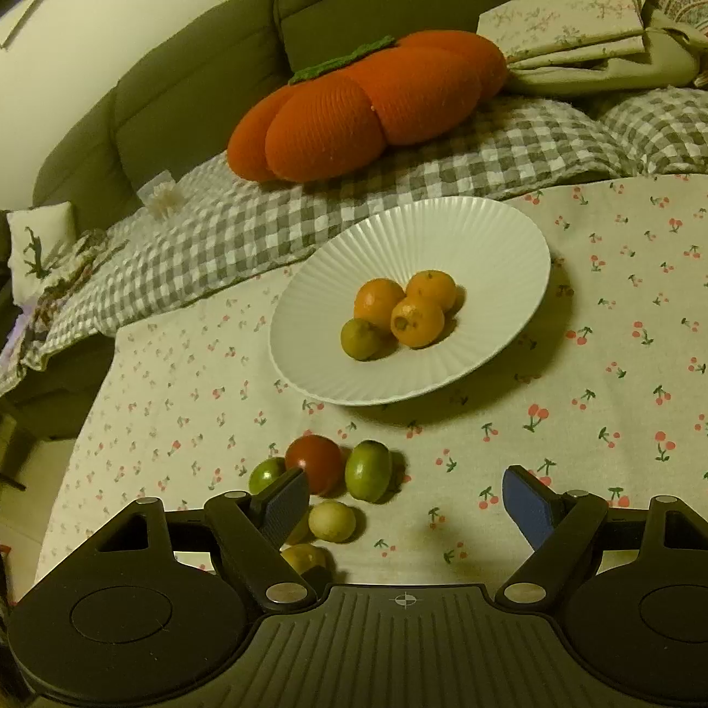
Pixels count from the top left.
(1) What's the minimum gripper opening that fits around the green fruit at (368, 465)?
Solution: 2.6 cm or so.
